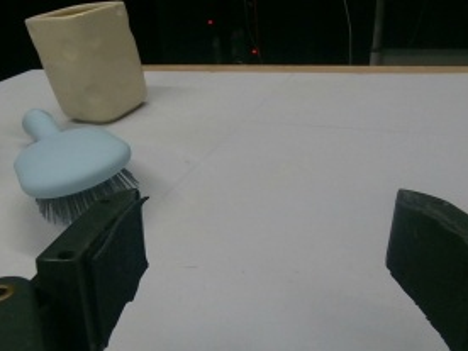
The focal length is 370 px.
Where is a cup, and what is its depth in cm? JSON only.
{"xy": [80, 36], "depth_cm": 33.9}
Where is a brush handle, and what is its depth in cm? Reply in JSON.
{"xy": [36, 122], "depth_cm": 34.0}
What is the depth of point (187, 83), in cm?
47.9
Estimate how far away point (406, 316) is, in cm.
15.6
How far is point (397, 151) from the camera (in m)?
0.268
